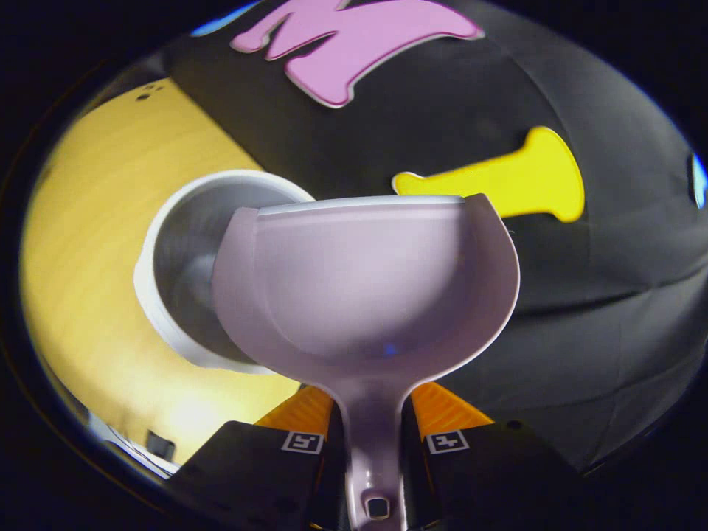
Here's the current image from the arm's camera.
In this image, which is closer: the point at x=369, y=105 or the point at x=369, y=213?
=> The point at x=369, y=213.
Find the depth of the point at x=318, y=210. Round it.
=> 18 cm.
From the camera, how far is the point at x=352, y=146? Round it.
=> 31 cm.
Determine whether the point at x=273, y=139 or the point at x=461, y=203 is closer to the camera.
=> The point at x=461, y=203.
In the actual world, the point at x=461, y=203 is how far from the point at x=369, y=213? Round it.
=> 8 cm.
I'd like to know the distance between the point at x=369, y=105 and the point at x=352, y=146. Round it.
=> 8 cm.
